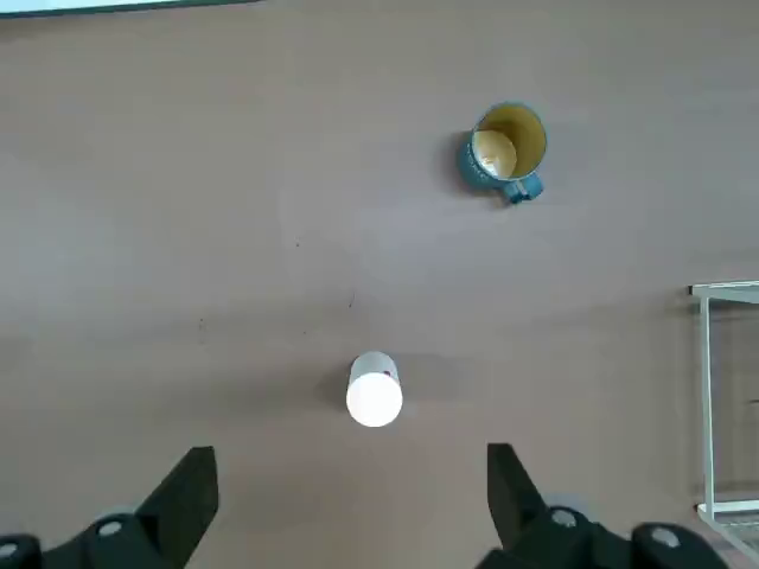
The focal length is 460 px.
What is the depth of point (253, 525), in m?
0.602
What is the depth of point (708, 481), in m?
0.592
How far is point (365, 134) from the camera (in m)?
0.568
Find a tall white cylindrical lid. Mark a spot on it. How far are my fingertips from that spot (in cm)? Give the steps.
Where the fingertips would meet: pixel (355, 447), depth ≈ 15.6 cm
Tall white cylindrical lid: pixel (375, 396), depth ≈ 48.0 cm
Ahead = object depth − fingertip depth = 48.0 − 15.6 = 32.4 cm
Right of the fingertips ≈ 0.3 cm
Down from the fingertips ≈ 6.0 cm
Distance = √(ahead² + right² + down²) = √(32.4² + 0.3² + 6.0²) = 33.0 cm
